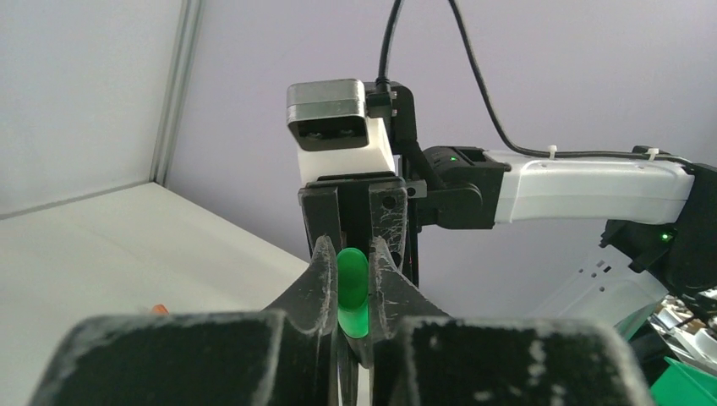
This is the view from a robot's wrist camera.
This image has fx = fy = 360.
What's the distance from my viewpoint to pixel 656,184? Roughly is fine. 32 cm.
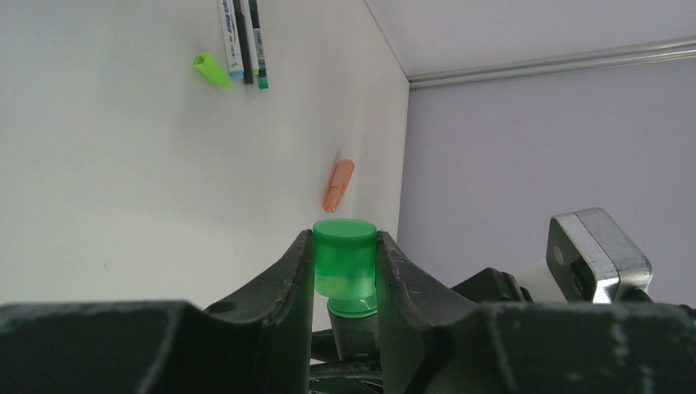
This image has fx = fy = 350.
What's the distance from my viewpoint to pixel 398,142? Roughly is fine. 78 cm.
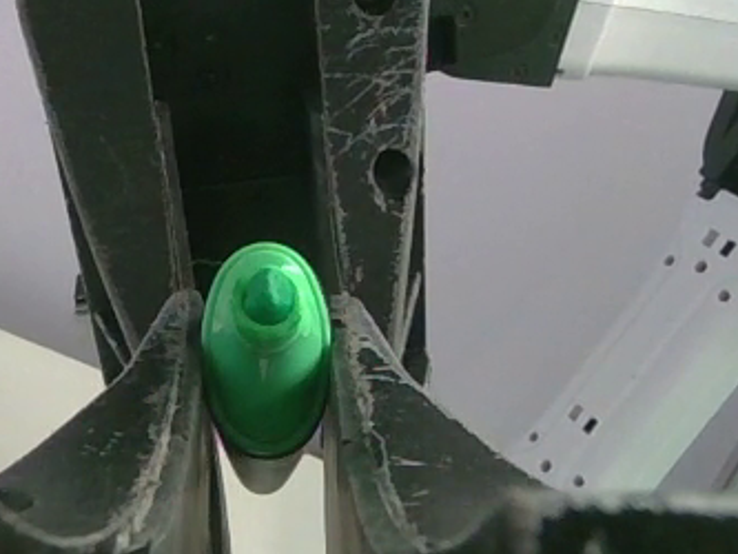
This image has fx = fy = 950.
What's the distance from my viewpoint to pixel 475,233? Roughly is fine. 78 cm.
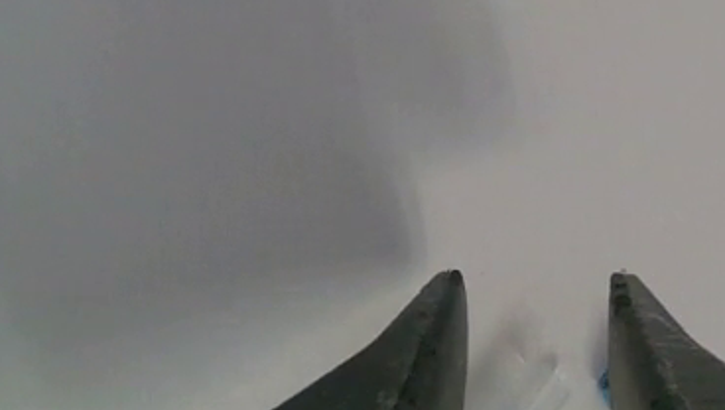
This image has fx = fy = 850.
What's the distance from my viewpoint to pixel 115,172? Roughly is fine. 12 cm.
